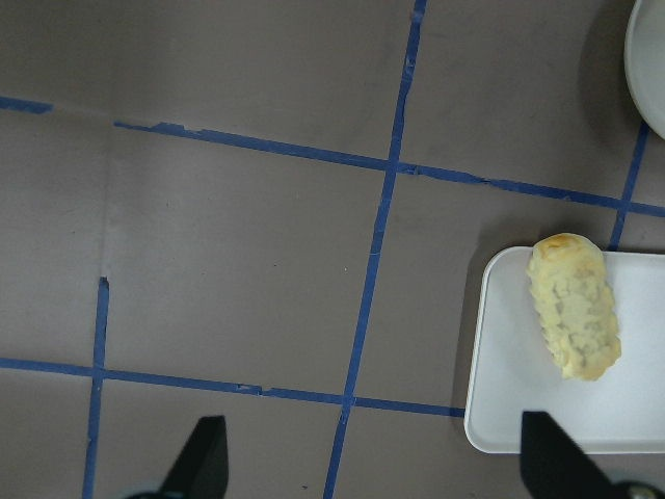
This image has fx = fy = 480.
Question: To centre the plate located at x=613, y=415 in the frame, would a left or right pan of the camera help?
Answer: right

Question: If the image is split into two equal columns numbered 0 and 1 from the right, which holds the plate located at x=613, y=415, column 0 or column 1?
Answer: column 0

